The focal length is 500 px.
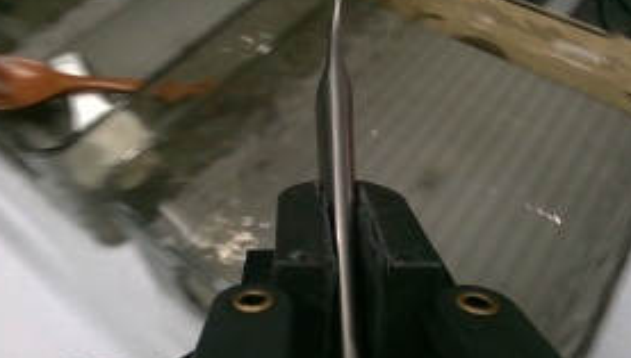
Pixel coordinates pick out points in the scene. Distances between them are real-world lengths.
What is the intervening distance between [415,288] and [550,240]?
20.1 cm

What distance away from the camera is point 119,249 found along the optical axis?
23.8 cm

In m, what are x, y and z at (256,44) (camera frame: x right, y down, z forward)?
(-0.030, -0.068, 0.250)

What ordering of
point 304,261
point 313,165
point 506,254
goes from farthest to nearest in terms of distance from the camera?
point 313,165
point 506,254
point 304,261

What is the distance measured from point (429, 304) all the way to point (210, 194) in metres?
0.195

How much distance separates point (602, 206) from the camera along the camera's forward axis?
261mm

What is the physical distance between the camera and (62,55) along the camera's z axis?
320 millimetres

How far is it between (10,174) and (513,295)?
0.267 metres

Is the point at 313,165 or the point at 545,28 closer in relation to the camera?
the point at 313,165

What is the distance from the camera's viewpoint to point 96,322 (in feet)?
0.712

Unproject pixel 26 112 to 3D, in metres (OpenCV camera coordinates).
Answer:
(-0.174, -0.040, 0.288)

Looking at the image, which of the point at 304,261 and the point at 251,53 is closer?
the point at 304,261

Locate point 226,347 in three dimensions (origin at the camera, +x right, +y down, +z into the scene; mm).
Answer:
(-11, 21, 60)

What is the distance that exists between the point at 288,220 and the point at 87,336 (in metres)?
0.169

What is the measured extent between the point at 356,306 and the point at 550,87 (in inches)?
10.70

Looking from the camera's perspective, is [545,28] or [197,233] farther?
[545,28]

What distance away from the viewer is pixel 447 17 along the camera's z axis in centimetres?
33.4

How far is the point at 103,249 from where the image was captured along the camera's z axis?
0.237 m

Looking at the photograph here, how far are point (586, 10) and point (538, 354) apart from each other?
294 millimetres

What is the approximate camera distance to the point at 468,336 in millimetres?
64

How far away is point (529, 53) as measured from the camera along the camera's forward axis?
0.319 metres

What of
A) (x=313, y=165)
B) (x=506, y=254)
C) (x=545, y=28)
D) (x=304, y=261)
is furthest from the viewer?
(x=545, y=28)

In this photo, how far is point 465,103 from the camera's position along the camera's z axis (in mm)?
298
